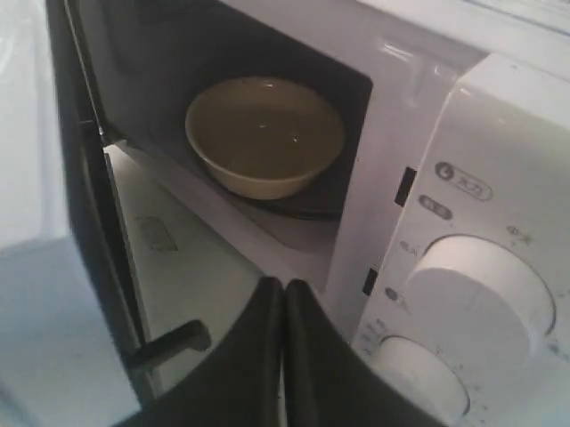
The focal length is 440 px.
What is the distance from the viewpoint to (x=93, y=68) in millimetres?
389

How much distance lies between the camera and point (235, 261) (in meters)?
0.377

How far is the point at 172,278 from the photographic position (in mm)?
362

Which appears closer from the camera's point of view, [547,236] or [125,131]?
[547,236]

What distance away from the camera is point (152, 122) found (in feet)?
1.429

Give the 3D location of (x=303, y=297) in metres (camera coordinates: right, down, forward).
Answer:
(0.004, 0.024, 0.102)

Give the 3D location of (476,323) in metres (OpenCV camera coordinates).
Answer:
(0.063, 0.042, 0.145)

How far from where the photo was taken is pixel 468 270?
13.9 cm

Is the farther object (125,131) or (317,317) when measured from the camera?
(125,131)

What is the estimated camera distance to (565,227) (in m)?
0.120

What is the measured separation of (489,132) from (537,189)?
0.020 meters

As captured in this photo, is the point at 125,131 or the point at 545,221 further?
the point at 125,131

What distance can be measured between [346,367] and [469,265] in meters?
0.082

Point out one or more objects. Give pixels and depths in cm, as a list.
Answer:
- cream bowl (264, 133): 41.6 cm

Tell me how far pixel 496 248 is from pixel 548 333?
0.101 ft

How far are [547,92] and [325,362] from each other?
9.8 centimetres

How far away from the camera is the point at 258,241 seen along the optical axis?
35.6 centimetres

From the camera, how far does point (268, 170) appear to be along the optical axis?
15.42 inches
